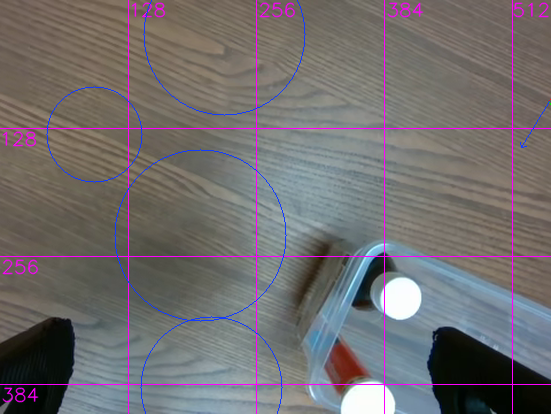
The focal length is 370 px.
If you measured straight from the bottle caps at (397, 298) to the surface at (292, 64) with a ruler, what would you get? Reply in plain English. It's about 233 millimeters.
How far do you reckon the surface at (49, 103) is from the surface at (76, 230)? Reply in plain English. It comes to 119 millimeters.
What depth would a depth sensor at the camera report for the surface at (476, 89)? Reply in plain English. Close to 391 millimeters.
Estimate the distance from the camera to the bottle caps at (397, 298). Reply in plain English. Somewhere near 262 millimeters.
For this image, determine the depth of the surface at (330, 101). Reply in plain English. It's roughly 367 millimeters from the lens.
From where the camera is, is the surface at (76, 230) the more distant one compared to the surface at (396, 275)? Yes.
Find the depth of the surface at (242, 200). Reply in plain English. Roughly 357 millimeters from the viewpoint.
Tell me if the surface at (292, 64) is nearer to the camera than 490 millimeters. Yes.
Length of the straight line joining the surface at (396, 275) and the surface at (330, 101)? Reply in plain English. Best guess: 183 millimeters.
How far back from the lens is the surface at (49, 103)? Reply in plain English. Somewhere near 325 millimeters.
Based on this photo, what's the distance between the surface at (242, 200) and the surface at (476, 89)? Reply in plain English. ~263 millimeters
